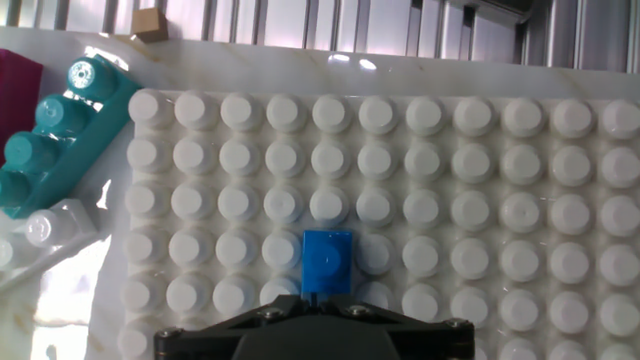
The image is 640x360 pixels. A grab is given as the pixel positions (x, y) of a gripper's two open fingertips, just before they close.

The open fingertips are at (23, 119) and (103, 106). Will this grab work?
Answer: No

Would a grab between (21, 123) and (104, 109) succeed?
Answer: No

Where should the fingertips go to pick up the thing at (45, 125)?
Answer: [[25, 99], [101, 134]]

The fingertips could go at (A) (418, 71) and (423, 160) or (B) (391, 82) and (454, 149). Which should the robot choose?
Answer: A

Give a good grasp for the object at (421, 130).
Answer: [[424, 151], [428, 79]]

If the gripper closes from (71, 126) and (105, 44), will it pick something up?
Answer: No

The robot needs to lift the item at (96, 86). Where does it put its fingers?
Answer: [[53, 58], [131, 104]]

